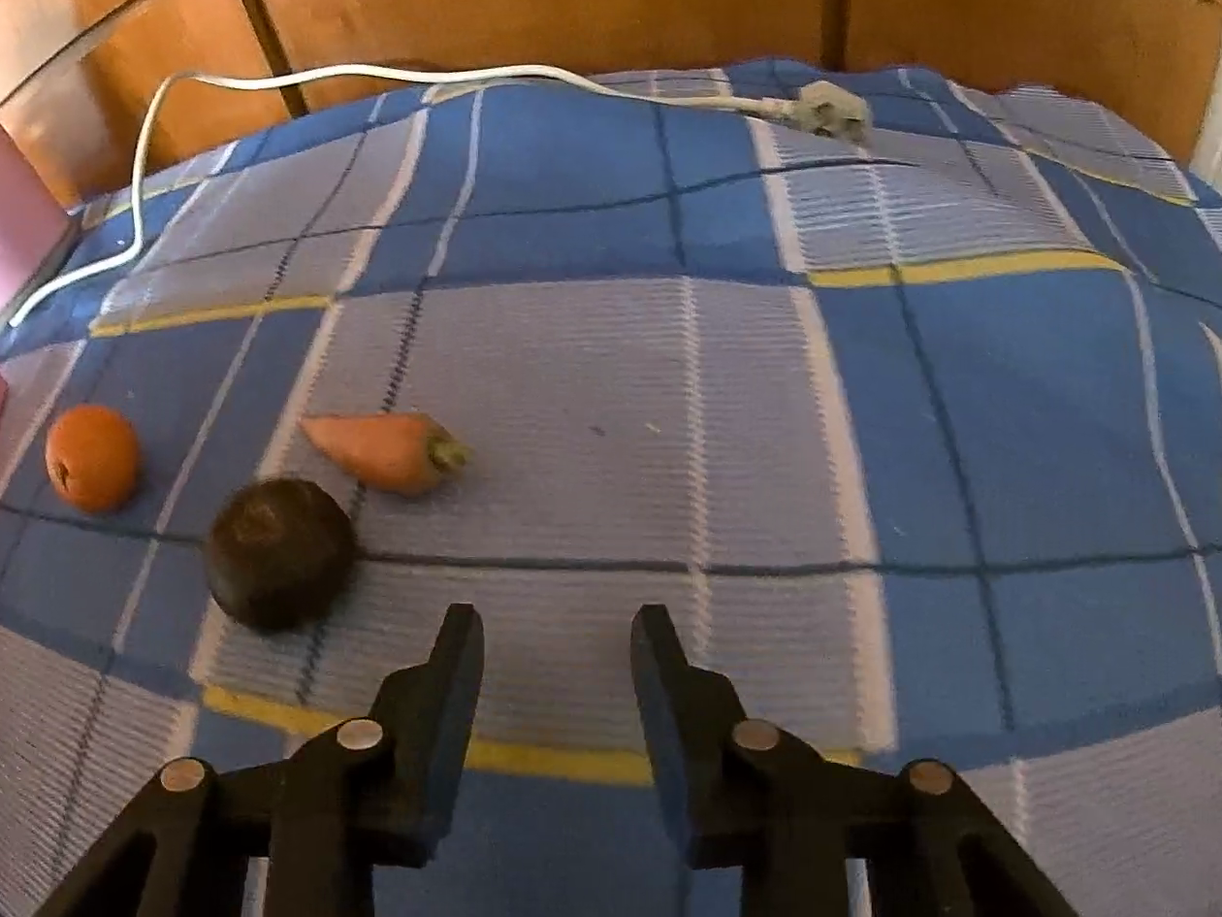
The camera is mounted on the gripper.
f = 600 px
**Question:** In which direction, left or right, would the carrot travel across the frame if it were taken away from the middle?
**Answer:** left

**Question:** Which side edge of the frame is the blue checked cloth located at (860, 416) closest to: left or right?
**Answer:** right

